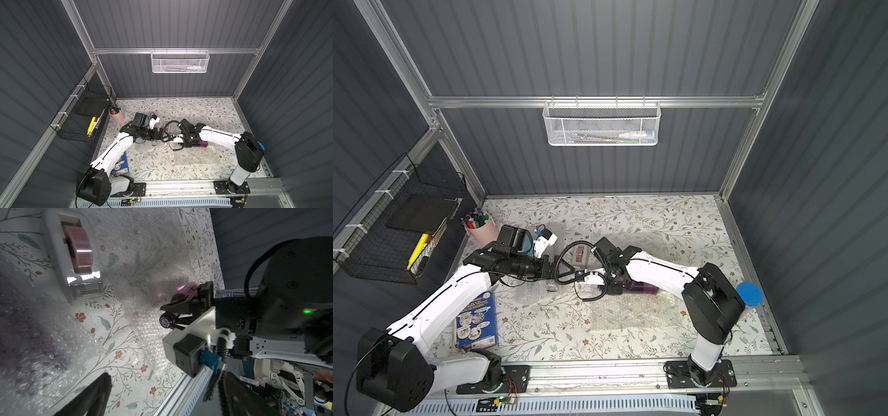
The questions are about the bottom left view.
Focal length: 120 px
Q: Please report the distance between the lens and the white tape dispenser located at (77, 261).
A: 15.7 centimetres
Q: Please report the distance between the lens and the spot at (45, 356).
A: 12.8 centimetres
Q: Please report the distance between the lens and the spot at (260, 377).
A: 76.4 centimetres
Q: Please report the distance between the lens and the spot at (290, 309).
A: 10.0 centimetres
